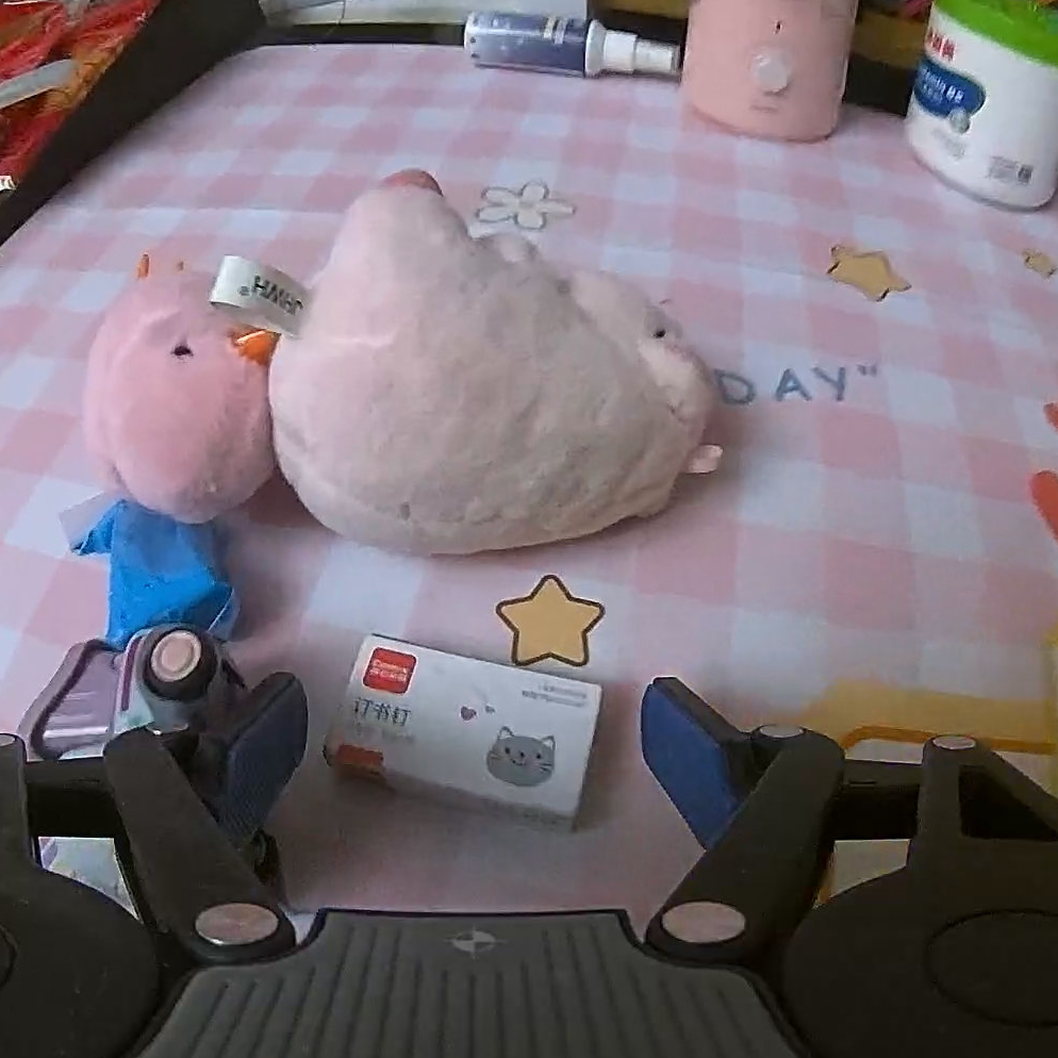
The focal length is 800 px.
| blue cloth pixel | <163, 568> |
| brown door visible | Nope. |
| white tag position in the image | <257, 283> |
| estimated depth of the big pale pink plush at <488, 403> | 16 centimetres. |
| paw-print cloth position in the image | Not found. |
